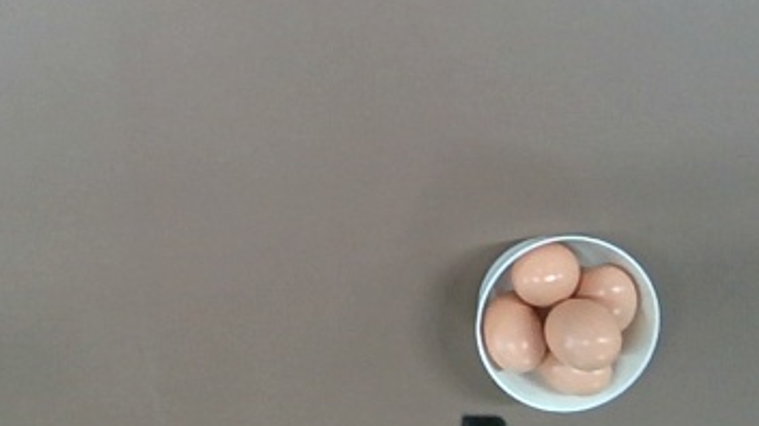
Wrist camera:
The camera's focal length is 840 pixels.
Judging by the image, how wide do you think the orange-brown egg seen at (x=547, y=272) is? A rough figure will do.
It's about 5cm across.
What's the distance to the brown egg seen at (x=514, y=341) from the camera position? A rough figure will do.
53cm.
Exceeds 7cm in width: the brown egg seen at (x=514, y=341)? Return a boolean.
False
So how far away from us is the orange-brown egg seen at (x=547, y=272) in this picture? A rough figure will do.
Its depth is about 52cm.
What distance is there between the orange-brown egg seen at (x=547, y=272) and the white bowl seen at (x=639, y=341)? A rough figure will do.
8cm or so.
